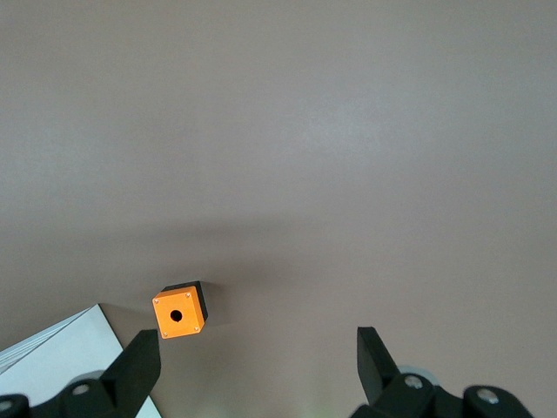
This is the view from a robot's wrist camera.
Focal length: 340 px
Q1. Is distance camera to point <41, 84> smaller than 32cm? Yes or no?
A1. no

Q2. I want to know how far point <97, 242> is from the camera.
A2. 65.2cm

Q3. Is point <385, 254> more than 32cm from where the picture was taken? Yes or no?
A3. yes

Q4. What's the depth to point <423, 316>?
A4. 64.9cm

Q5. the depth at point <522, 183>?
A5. 60.9cm

